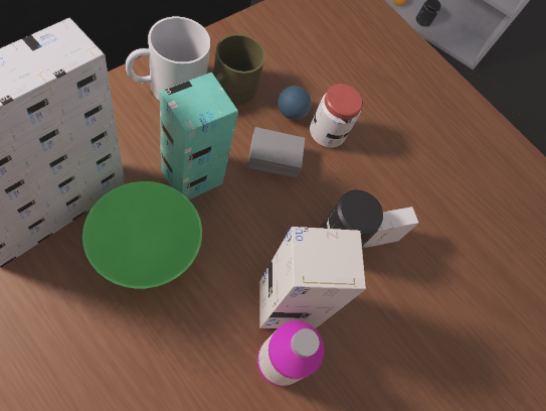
dist the mug at pixel (175, 46) to the box at pixel (393, 227):
456 millimetres.
the mug at pixel (175, 46) depth from viewpoint:
827 millimetres.
Euclidean the jar at pixel (336, 115)–the block at pixel (276, 152):
111 millimetres.
point (387, 199) observed depth:
835 millimetres.
depth excess of the box at pixel (393, 227) over point (285, 363):
140 millimetres.
